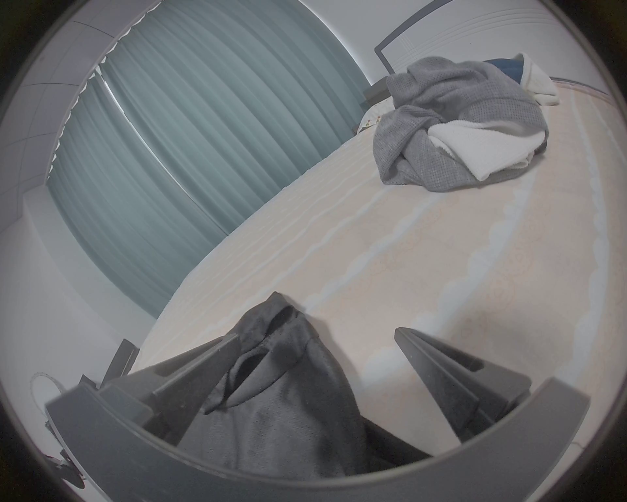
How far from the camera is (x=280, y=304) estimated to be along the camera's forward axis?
0.139 metres

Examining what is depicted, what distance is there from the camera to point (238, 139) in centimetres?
103.4

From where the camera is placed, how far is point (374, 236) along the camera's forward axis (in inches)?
6.09

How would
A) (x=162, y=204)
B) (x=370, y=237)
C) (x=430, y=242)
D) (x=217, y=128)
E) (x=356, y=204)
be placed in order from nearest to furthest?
(x=430, y=242) → (x=370, y=237) → (x=356, y=204) → (x=217, y=128) → (x=162, y=204)

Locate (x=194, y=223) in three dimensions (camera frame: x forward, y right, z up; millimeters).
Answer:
(1243, -999, 230)

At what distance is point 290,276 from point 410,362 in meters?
0.149

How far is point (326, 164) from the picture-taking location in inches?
25.94

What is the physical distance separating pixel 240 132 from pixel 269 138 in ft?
0.734

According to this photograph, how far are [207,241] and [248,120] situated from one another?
1.028 meters

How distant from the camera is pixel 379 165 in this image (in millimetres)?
210

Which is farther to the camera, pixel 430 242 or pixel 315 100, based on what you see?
pixel 315 100

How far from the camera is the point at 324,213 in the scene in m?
0.272

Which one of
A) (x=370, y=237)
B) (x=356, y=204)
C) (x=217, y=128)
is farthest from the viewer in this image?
(x=217, y=128)

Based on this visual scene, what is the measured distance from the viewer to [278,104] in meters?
0.975

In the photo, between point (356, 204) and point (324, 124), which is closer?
point (356, 204)

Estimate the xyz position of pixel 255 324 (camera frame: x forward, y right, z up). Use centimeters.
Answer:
(13.2, -4.9, -6.2)

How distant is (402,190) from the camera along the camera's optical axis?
0.182m

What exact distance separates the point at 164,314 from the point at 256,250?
777 millimetres

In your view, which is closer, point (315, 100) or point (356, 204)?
point (356, 204)

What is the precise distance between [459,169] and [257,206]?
52.78 inches

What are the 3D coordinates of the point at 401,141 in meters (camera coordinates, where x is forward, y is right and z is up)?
(0.172, 0.110, 0.136)

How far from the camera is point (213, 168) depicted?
109.1 cm

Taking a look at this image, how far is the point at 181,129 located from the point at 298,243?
147.1 cm
